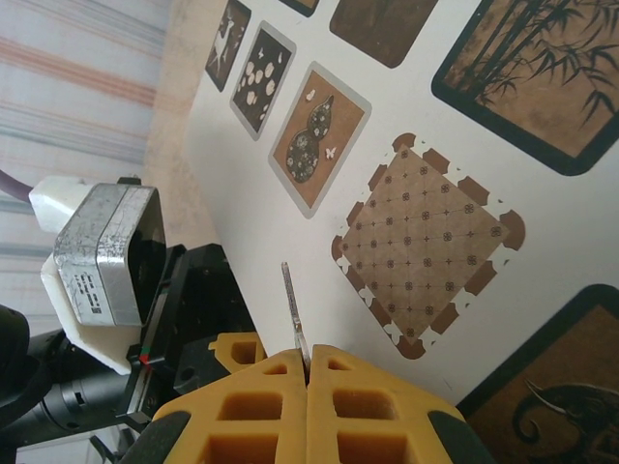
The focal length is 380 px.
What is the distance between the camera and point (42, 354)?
19.0 cm

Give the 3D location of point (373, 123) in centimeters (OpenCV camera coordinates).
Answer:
(1.8, -2.9, 10.2)

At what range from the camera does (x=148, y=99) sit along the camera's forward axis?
0.681 meters

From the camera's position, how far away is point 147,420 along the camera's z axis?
0.151 m

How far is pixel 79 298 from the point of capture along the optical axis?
14.0 centimetres

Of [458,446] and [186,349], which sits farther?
[186,349]

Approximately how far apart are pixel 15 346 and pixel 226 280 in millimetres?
98

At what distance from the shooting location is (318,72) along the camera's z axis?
0.124m

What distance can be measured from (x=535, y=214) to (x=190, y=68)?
522mm

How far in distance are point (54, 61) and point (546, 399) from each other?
0.748 meters

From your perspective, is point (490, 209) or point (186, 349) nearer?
point (490, 209)

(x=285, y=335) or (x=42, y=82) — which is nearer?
(x=285, y=335)

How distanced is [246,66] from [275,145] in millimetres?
51

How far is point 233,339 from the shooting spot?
0.503 feet

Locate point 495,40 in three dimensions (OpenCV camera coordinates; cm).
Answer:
(3.9, -3.9, 7.8)

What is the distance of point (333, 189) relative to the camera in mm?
111

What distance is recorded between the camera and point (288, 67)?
13.9 centimetres

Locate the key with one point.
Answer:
(293,309)
